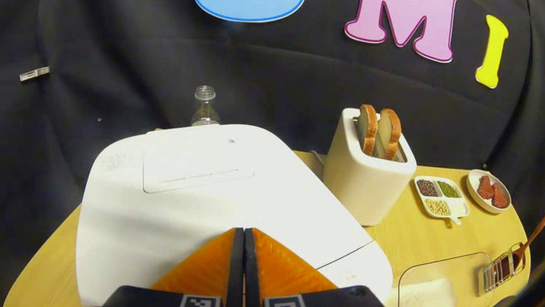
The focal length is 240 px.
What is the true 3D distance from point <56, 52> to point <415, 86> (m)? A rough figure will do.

1.09 m

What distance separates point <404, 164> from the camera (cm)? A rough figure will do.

33 cm

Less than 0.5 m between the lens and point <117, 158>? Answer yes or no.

yes

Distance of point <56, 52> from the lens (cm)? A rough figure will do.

42 cm

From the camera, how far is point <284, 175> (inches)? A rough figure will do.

9 in

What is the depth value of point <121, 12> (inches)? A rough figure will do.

16 in

